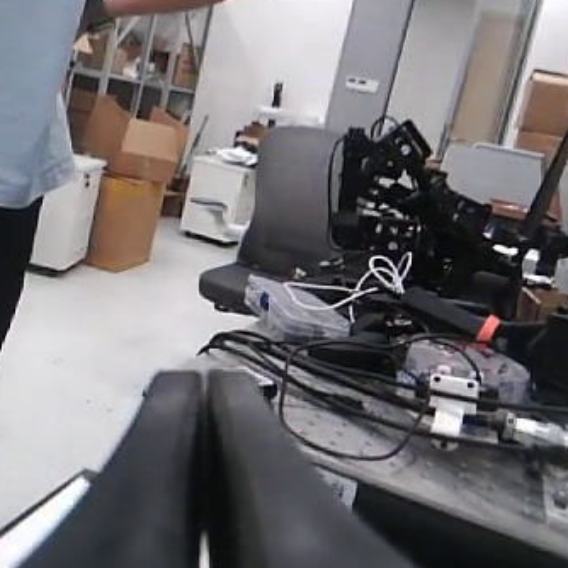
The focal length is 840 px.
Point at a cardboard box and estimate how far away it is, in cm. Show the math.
Position in the image: (556, 94)
Endpoints: (550, 134), (563, 74)
Size in pixels = sqrt((563 - 550)^2 + (134 - 74)^2) = 61 px
True size: about 22.8 cm
Distance = focal length * true size / size in pixels = 840 * 22.8 / 61 = 314.0 cm
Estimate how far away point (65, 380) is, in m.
2.636
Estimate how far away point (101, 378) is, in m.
2.696
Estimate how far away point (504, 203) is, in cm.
295.3
